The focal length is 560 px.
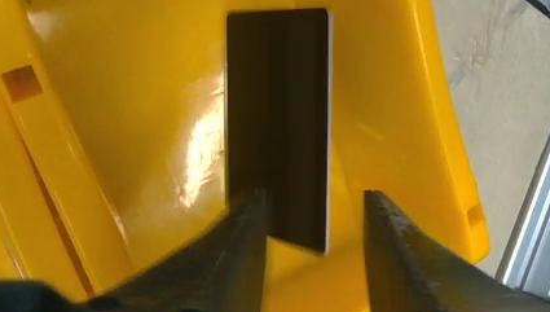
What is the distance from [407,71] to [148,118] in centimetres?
10.0

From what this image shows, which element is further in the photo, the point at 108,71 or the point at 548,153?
the point at 548,153

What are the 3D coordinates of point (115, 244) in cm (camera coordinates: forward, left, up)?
(14.4, 3.9, -2.1)

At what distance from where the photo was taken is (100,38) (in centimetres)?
20.8

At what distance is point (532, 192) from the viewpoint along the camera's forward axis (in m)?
0.315

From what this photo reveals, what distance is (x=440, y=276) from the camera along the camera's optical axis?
0.086 metres

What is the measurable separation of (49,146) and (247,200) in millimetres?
48

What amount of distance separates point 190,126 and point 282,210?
0.060m

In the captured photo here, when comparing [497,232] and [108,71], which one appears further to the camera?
[497,232]

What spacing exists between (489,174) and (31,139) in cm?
24.1

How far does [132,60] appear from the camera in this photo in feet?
0.703

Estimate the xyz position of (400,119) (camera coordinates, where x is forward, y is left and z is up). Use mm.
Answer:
(200, -46, 13)

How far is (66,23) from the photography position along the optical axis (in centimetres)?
20.2

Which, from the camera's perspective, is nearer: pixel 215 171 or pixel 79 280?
pixel 79 280

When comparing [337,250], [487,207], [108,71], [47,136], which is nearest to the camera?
[47,136]

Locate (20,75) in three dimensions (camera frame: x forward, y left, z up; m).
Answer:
(0.131, 0.057, 0.018)

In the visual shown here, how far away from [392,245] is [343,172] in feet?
0.510

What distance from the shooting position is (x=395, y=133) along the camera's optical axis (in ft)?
0.675

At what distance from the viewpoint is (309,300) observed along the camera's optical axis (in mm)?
235

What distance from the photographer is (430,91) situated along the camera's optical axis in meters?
0.180

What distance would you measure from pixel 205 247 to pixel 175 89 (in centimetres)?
13.0

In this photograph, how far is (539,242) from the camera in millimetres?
319

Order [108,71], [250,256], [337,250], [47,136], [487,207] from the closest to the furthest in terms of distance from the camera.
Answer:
[250,256] → [47,136] → [108,71] → [337,250] → [487,207]
